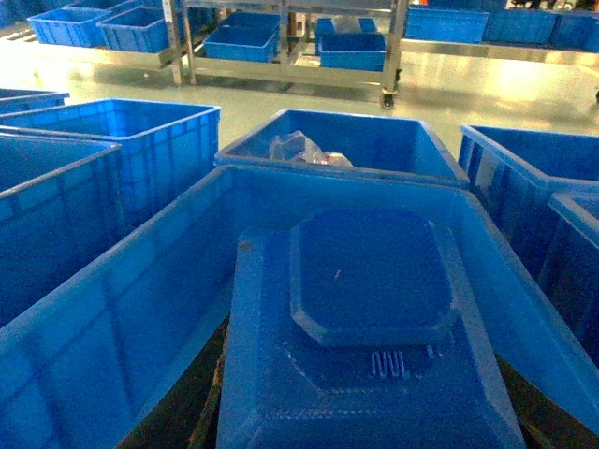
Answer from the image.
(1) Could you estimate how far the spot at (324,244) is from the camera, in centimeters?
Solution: 7.2 cm.
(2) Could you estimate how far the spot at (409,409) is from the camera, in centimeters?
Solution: 5.8 cm.
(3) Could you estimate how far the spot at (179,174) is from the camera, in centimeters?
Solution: 77.0 cm.
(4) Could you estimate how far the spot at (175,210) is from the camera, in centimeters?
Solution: 35.8 cm.
